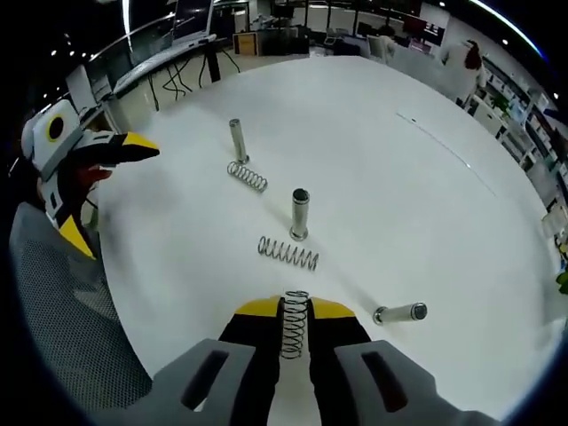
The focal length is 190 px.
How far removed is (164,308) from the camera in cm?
13.3

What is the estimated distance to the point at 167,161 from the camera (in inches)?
9.09

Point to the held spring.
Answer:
(295, 324)

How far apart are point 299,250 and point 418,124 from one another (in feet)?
1.225

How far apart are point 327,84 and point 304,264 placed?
427 mm

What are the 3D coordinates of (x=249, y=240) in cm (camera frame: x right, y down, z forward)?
(-3.9, 2.2, 17.1)

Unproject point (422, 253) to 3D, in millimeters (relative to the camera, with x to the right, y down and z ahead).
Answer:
(137, 39, 161)

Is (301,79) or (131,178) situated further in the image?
(301,79)

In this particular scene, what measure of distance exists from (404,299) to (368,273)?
4.5 cm

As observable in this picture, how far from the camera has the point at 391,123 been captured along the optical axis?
0.286 metres

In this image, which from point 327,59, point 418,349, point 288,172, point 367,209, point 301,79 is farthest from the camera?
point 327,59

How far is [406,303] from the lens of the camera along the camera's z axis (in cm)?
13.6

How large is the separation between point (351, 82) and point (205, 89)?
39.9 centimetres

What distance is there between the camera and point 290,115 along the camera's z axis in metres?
0.281

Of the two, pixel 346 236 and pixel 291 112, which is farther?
pixel 291 112

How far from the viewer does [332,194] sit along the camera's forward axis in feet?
0.645

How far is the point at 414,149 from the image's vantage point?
0.249 metres

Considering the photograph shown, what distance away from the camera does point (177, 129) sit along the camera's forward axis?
0.279 m
